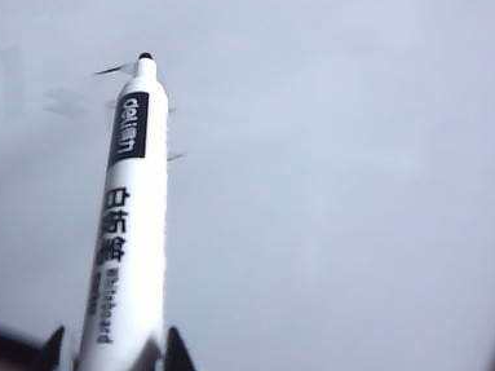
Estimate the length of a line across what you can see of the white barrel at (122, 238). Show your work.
Real size ≈ 1.4 cm
Endpoints: (98, 235), (164, 245)
Apparent size = √((164 - 98)² + (245 - 235)²) = 67 px
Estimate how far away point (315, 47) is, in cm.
40.0
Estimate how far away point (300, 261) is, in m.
0.47
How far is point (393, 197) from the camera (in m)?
0.42
